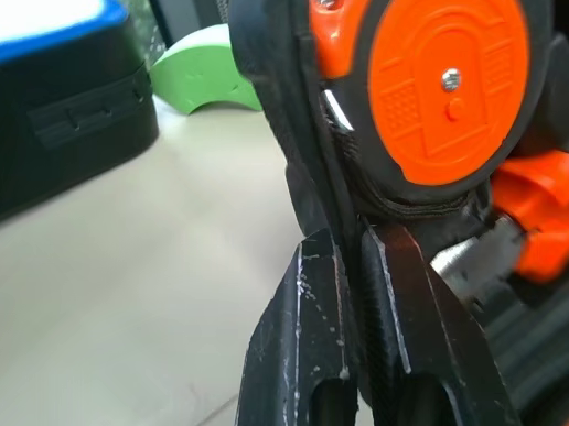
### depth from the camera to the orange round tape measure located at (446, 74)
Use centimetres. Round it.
I'd say 8cm.

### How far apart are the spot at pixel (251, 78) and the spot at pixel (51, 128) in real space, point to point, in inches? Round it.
Around 9in, point to point.

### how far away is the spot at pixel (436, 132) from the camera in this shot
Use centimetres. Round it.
8cm, roughly.

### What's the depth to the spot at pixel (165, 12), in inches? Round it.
The spot at pixel (165, 12) sits about 30in away.

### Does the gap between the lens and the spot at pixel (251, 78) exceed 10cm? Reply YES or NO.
NO.

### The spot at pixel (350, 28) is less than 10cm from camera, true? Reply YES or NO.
YES.

